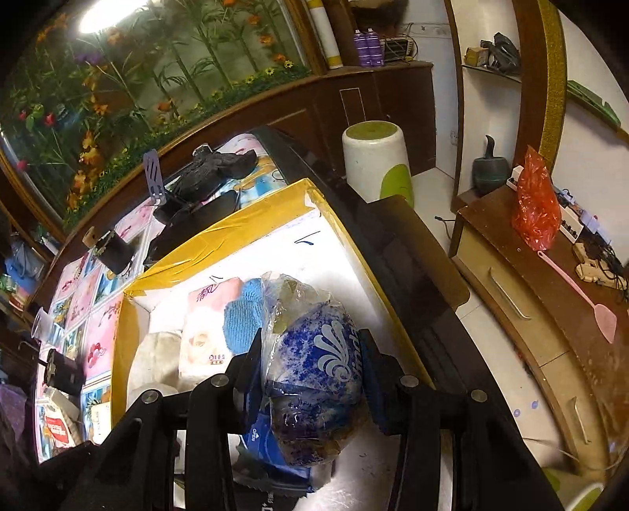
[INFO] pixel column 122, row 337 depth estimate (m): 0.18
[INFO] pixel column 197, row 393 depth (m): 0.07
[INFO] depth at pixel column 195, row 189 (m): 0.33
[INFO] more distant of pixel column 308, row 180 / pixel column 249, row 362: pixel column 308, row 180
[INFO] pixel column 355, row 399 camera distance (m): 0.09
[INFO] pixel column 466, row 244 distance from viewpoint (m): 0.76
